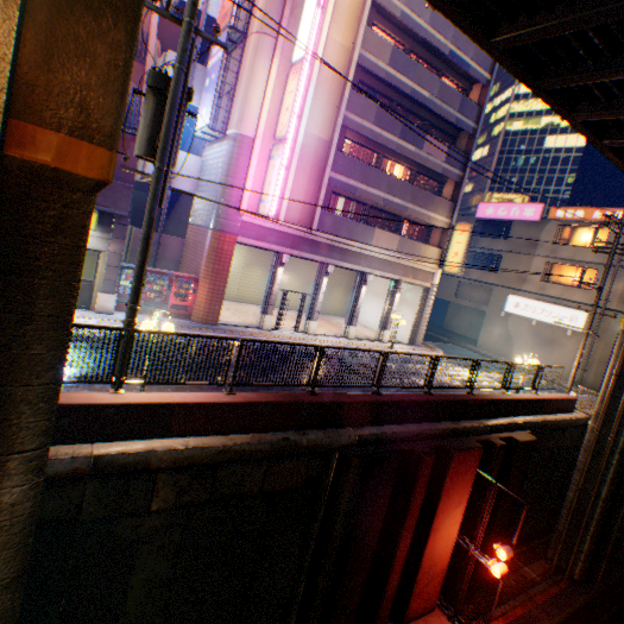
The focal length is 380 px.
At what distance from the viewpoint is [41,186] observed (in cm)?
389

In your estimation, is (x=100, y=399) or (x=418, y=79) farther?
(x=418, y=79)

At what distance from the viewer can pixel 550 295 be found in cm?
2856

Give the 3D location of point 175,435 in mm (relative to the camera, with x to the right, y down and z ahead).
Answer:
(-2773, 2501, 8014)

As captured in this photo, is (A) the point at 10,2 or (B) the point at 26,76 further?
(B) the point at 26,76

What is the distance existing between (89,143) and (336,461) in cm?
855

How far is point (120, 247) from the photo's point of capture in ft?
52.6

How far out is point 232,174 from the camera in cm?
1758

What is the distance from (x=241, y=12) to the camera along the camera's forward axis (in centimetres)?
1874

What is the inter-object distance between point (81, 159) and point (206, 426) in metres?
5.88

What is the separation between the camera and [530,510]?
56.8 feet

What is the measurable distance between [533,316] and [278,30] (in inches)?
1034

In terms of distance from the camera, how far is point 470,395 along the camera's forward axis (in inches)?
532

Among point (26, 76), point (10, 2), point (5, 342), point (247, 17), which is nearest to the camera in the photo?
point (10, 2)

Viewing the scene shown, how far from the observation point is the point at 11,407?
14.1 feet

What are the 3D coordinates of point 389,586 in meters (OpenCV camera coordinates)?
(2.29, 8.02, 11.43)

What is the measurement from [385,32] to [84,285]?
810 inches

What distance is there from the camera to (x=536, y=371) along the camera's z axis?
1623 cm

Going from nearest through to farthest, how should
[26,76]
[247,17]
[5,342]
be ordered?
[26,76] → [5,342] → [247,17]

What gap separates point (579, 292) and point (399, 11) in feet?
72.7

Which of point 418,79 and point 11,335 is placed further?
point 418,79

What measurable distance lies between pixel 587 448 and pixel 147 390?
1715 centimetres

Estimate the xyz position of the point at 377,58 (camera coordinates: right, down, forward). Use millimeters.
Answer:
(3454, -13342, 19294)
